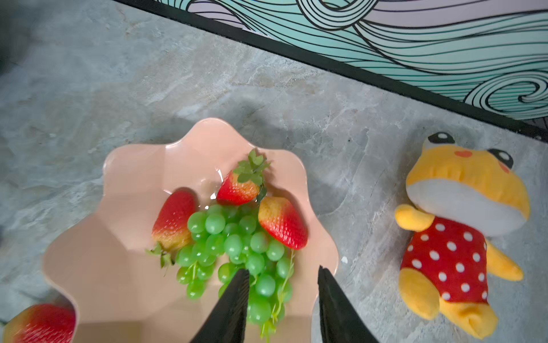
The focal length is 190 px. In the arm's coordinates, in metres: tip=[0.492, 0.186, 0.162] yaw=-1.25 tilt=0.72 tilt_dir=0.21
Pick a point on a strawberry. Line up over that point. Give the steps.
Strawberry: pixel (280, 220)
Going straight down, the gripper lands at: (270, 250)
Error right in the image ≈ 0.010 m
Error up in the image ≈ 0.026 m
Image right, in the arm's axes = (cos(yaw), sin(yaw)) = (cos(-1.25), sin(-1.25)) = (0.315, -0.949)
Image up, in the arm's axes = (-sin(yaw), cos(yaw)) = (0.949, 0.315)
Move = error right × image right + error up × image up = 0.010 × (0.315, -0.949) + 0.026 × (0.949, 0.315) = (0.028, -0.001) m
New position = tip + move = (0.492, 0.186) + (0.028, -0.001) = (0.520, 0.185) m
Distance to move = √(0.028² + (-0.001)²) = 0.028 m
Lined up before the move (within 0.02 m)? 0.028 ≥ 0.02, so no
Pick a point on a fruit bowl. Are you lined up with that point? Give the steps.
Fruit bowl: pixel (132, 304)
Going straight down, the gripper lands at: (270, 250)
Error right in the image ≈ -0.137 m
Error up in the image ≈ -0.049 m
Image right, in the arm's axes = (cos(yaw), sin(yaw)) = (cos(-1.25), sin(-1.25)) = (0.315, -0.949)
Image up, in the arm's axes = (-sin(yaw), cos(yaw)) = (0.949, 0.315)
Move = error right × image right + error up × image up = -0.137 × (0.315, -0.949) + (-0.049) × (0.949, 0.315) = (-0.090, 0.115) m
New position = tip + move = (0.492, 0.186) + (-0.090, 0.115) = (0.402, 0.301) m
Distance to move = √((-0.090)² + 0.115²) = 0.146 m
Lined up (within 0.02 m)? 0.146 ≥ 0.02, so no
